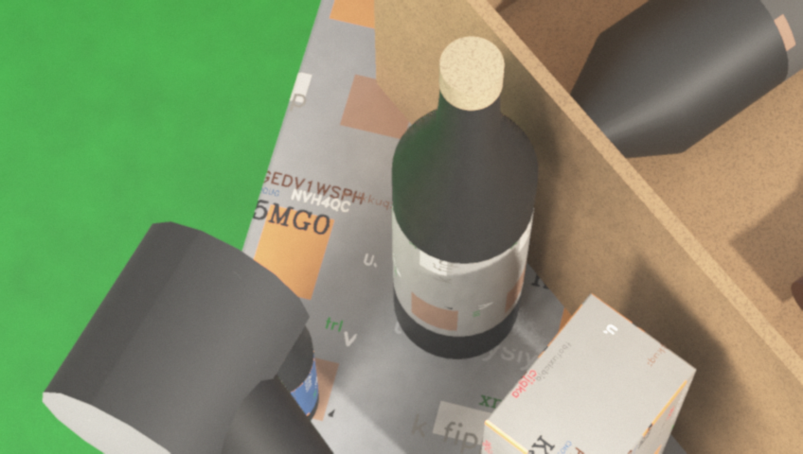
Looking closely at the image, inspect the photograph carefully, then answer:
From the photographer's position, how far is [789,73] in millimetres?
1202

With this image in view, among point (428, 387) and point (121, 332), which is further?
point (428, 387)

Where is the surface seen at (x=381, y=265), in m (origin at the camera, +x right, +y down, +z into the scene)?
(-0.012, 0.023, 1.206)

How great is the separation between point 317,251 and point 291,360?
146 millimetres

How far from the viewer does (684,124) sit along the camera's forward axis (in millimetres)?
1169

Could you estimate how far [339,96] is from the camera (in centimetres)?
125.2

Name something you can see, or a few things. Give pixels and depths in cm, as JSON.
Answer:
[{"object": "bottle", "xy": [687, 69], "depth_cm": 116.1}]

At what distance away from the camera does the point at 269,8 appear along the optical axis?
228.5 centimetres

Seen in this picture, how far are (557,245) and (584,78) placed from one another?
4.35 inches

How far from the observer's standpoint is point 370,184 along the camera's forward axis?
1228 millimetres

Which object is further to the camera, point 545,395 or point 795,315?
point 795,315

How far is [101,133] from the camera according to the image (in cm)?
222.2

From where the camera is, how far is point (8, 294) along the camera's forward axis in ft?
7.04

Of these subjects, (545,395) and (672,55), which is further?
(672,55)

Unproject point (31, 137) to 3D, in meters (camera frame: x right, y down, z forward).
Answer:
(-0.414, -0.100, 2.220)

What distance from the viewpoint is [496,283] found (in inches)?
42.63

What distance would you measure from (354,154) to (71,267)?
38.71 inches

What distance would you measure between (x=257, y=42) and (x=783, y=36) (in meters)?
1.16
